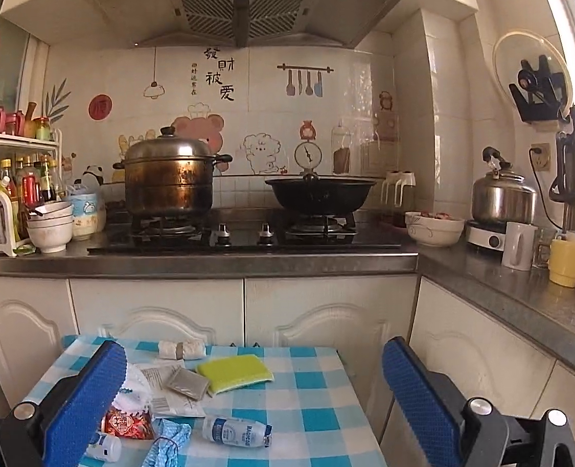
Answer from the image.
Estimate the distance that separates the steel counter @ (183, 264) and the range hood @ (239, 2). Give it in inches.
28.7
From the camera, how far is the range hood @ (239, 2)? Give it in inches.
27.7
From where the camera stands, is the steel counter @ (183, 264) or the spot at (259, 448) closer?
spot at (259, 448)
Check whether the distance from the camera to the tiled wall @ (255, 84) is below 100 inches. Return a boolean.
True
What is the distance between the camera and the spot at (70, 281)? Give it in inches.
23.3
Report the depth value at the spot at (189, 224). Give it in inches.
34.0
